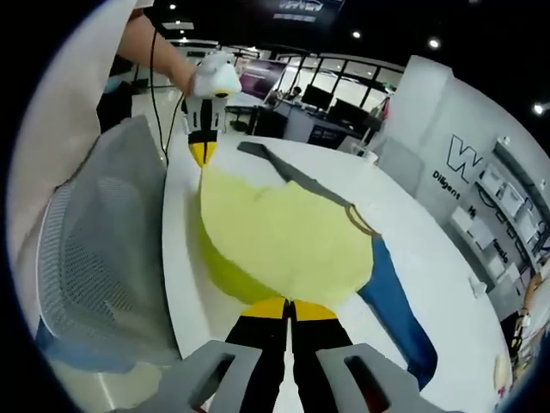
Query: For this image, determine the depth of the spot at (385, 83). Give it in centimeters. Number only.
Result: 253.8
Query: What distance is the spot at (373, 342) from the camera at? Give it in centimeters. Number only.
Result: 22.1
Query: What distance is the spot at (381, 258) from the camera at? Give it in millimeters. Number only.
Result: 381
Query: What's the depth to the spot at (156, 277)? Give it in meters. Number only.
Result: 0.203
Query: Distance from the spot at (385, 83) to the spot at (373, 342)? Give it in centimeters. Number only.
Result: 414.6
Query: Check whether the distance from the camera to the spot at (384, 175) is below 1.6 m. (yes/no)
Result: Yes.
